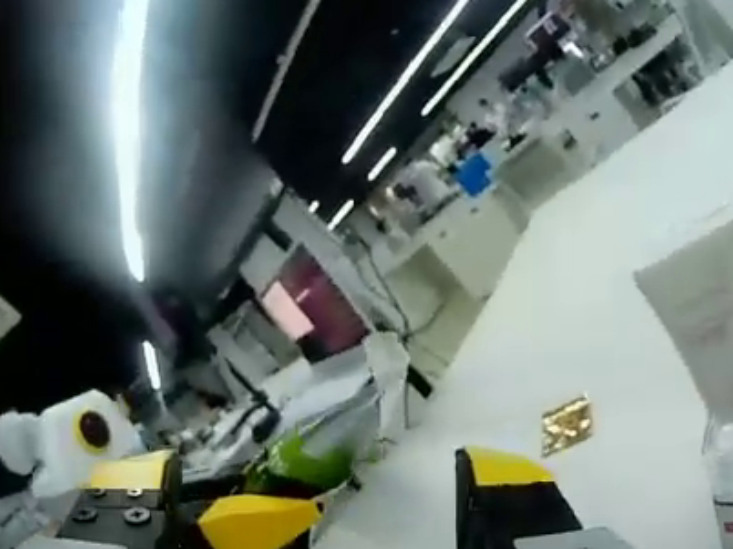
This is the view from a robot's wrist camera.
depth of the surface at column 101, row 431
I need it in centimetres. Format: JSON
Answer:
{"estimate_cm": 17}
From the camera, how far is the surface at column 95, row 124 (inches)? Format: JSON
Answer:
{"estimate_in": 70}
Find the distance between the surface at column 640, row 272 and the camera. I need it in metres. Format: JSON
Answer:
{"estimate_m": 0.14}
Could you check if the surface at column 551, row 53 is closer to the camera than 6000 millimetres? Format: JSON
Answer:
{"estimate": true}
